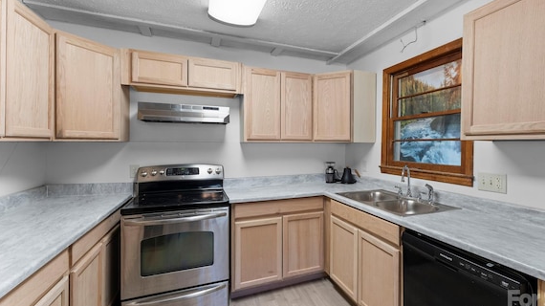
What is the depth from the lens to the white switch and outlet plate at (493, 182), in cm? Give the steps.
Edge pixels: (476, 181), (506, 184)
Real size across the view ≈ 19.7 cm
Size in pixels = √((506 - 476)² + (184 - 181)²) = 30 px
Focal length ≈ 260 px
Distance from the camera = focal length × real size / size in pixels = 260 × 19.7 / 30 = 170.7 cm
